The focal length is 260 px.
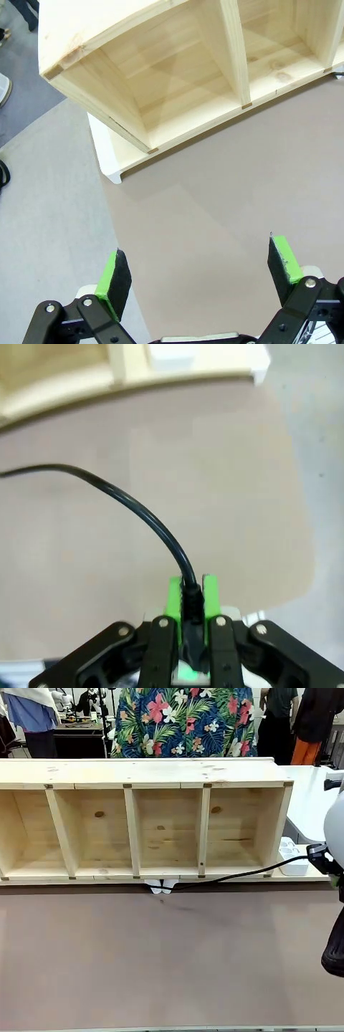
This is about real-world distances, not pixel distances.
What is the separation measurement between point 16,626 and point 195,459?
1.381 feet

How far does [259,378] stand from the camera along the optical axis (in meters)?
0.415

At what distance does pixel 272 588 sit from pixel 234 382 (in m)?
0.375

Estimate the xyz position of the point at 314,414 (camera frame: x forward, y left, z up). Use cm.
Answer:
(143.5, -91.8, 67.3)

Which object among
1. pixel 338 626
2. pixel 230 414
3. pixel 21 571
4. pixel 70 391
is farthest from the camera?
pixel 338 626

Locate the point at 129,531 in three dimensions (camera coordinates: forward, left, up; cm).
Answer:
(39.5, 6.5, -2.3)

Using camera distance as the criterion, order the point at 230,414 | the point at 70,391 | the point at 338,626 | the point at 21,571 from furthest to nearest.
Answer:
the point at 338,626 → the point at 230,414 → the point at 21,571 → the point at 70,391

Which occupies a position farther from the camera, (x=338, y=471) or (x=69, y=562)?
(x=338, y=471)

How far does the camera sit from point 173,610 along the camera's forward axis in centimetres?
11.6

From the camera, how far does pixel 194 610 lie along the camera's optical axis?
13.3 cm

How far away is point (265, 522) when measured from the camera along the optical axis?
413 millimetres

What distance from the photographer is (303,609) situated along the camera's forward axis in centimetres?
134.2

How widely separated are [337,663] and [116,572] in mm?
1802

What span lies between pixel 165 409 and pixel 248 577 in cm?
31.0

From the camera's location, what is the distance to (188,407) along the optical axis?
0.415 meters

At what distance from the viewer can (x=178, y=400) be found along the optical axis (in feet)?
1.360

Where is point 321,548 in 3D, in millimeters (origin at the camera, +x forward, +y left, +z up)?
(1374, -893, -189)

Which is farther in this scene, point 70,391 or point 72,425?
point 72,425

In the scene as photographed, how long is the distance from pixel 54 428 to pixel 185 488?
24.6cm

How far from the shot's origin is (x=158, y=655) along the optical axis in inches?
3.35

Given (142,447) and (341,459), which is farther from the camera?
(341,459)

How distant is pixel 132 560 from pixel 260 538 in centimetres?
21.0

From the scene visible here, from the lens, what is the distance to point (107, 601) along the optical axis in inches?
15.15
